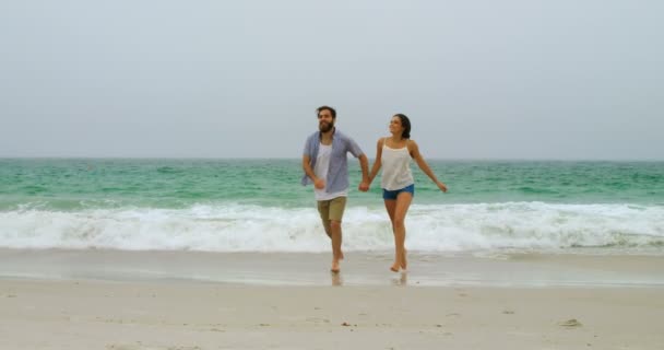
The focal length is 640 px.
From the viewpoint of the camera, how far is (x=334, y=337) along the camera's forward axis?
3.74 metres

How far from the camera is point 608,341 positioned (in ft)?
12.3

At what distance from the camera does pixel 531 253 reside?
928cm

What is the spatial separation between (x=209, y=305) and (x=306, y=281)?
5.84ft

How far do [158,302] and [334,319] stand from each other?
1.48m

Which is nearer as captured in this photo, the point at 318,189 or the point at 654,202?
the point at 318,189

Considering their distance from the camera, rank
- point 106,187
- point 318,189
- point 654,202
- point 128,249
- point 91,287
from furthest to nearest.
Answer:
point 106,187
point 654,202
point 128,249
point 318,189
point 91,287

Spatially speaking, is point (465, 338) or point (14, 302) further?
point (14, 302)

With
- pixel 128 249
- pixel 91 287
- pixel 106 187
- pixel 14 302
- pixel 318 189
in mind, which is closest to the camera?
pixel 14 302

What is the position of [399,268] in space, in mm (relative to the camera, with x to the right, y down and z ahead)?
(729, 1014, 6918)

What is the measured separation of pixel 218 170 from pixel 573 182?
21819mm

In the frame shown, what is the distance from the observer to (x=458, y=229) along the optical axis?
1077 centimetres

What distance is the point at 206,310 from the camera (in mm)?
4629

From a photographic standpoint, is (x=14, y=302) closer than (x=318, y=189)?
Yes

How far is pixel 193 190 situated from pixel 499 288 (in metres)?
15.2

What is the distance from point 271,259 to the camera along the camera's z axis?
8453 millimetres

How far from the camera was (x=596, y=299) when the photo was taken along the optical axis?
5.28 metres

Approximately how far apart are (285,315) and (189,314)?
0.67 meters

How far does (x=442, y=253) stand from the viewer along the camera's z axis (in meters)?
9.31

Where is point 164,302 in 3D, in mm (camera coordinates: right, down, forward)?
(-1301, 987, 4945)

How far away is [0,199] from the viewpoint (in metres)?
17.0

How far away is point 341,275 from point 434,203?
9999 millimetres

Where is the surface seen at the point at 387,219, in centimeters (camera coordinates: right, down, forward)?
(100, 80, 1157)
